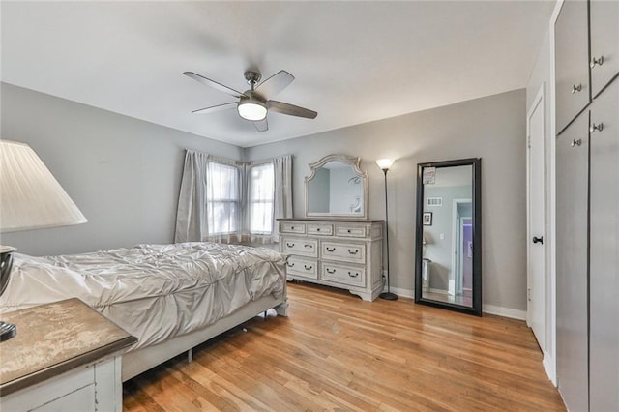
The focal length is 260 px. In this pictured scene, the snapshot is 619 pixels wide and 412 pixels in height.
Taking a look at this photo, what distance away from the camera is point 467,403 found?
1555 millimetres

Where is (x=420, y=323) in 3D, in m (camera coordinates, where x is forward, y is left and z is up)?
(2.64, -1.14, -1.21)

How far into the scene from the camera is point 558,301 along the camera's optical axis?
1607mm

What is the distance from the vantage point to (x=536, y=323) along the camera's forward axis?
2.28 meters

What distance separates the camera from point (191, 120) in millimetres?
3650

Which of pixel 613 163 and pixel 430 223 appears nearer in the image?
pixel 613 163

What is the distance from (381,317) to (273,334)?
1180 millimetres

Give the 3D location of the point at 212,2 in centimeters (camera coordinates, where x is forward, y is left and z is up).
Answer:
(163, 62, 129)

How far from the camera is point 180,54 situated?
2.15m

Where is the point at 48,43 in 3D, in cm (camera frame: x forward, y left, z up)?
(198, 201, 126)

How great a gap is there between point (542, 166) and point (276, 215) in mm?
3544

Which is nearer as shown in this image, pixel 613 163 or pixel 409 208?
pixel 613 163

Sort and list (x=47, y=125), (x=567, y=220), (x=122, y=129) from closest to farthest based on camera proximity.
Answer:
(x=567, y=220) → (x=47, y=125) → (x=122, y=129)

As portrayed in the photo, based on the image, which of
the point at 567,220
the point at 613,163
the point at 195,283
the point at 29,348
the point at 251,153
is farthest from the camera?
the point at 251,153

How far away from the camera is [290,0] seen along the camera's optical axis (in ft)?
5.31

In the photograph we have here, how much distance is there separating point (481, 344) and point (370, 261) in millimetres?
1370

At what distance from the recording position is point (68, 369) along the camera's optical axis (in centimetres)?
66

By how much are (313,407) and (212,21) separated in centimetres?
260

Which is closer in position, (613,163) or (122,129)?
(613,163)

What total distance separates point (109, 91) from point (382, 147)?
3.35m

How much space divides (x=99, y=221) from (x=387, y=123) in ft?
13.0

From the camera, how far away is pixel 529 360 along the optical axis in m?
1.99

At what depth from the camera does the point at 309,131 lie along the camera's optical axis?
420 cm
